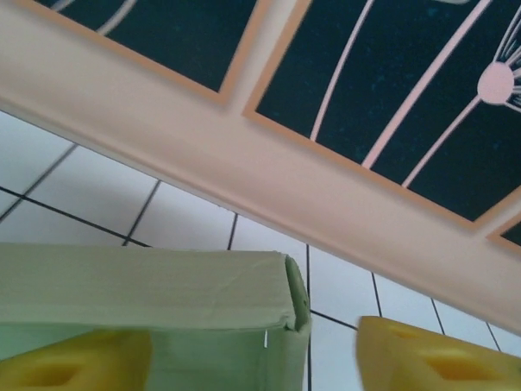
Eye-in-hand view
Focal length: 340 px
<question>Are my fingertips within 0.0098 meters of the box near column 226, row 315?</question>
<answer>no</answer>
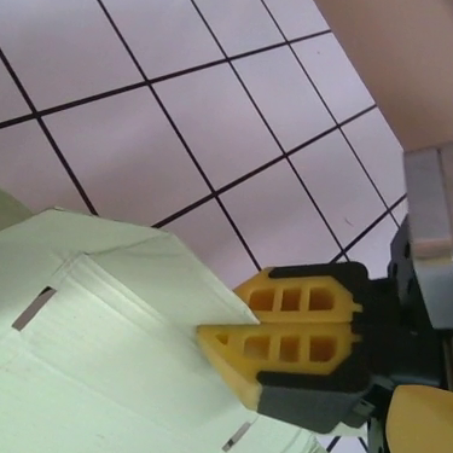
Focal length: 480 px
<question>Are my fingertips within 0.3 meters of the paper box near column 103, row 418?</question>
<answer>yes</answer>
